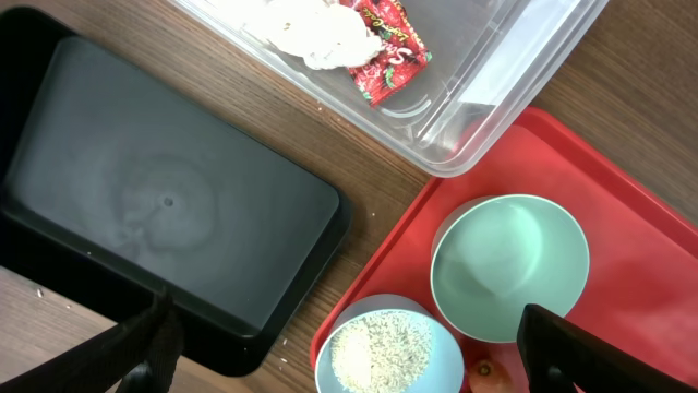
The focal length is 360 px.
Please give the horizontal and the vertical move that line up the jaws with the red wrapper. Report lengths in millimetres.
30 to the right, then 42 up
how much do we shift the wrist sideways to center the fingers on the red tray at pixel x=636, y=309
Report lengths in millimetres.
268 to the right
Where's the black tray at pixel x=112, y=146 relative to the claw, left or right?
left
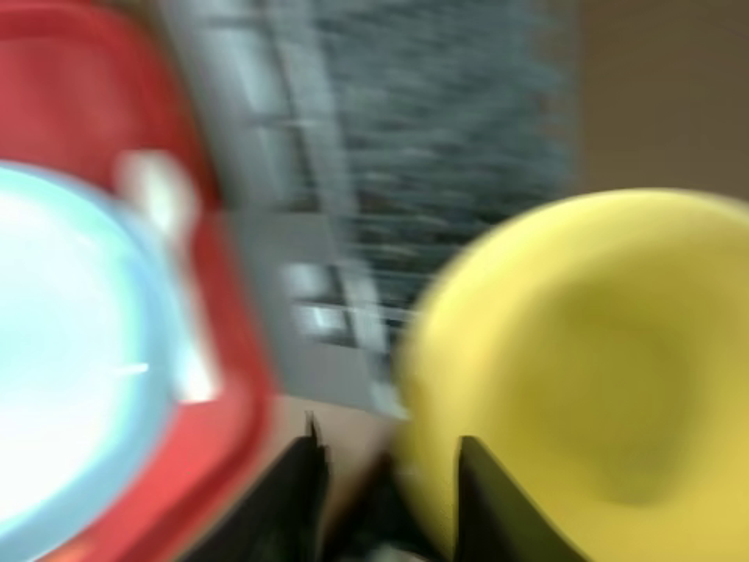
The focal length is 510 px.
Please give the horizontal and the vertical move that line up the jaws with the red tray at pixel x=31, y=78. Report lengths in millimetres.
168 to the left, then 55 up
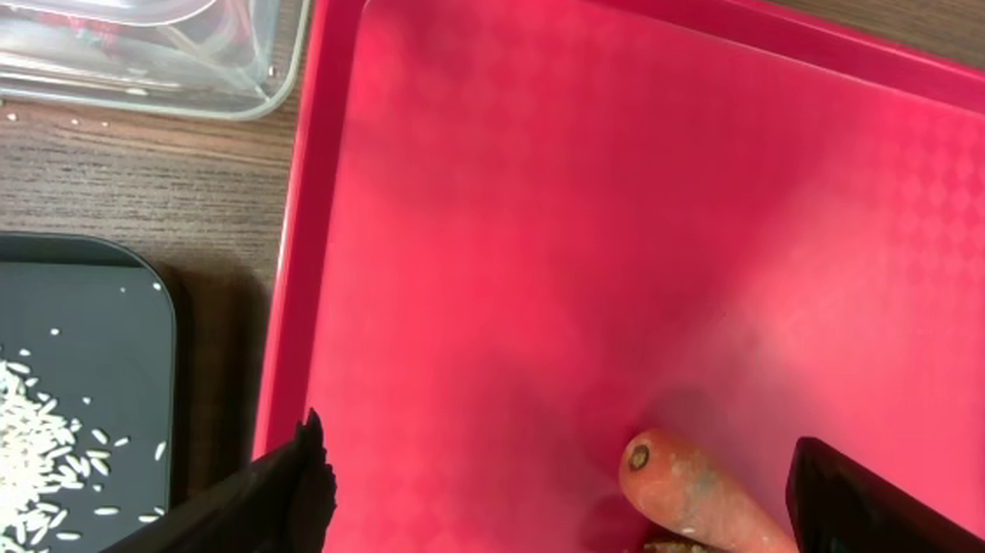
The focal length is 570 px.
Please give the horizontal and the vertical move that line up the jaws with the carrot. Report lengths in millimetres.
49 to the right, then 106 down
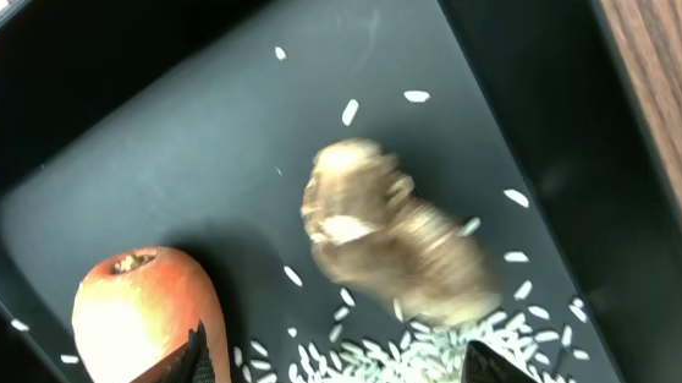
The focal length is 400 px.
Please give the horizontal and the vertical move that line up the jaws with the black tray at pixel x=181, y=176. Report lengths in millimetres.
45 to the left, then 33 up
